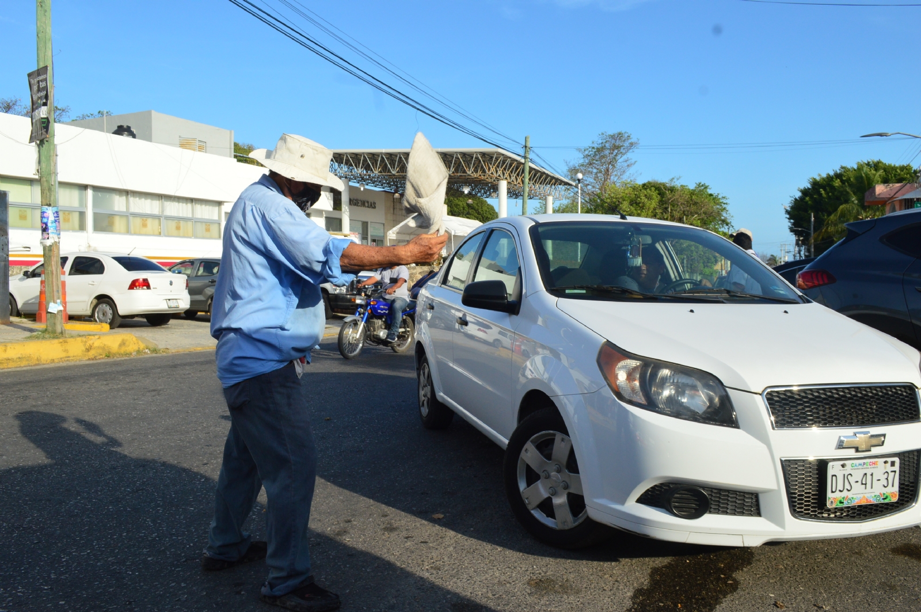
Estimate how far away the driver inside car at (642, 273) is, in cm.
399.2
